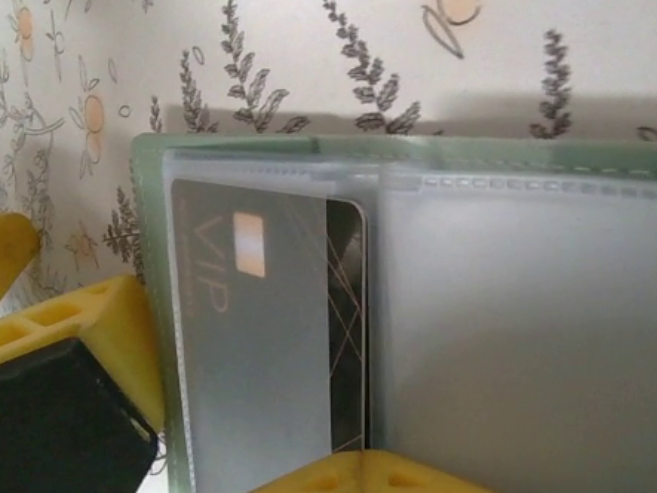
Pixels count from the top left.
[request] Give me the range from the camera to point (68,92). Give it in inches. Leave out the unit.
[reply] 7.2
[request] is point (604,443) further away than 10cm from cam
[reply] nope
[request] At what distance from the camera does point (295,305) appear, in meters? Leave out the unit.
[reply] 0.108
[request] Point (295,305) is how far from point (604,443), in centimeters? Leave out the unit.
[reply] 5.7
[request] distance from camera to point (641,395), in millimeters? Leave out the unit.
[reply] 69
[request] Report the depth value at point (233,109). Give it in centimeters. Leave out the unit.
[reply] 12.4
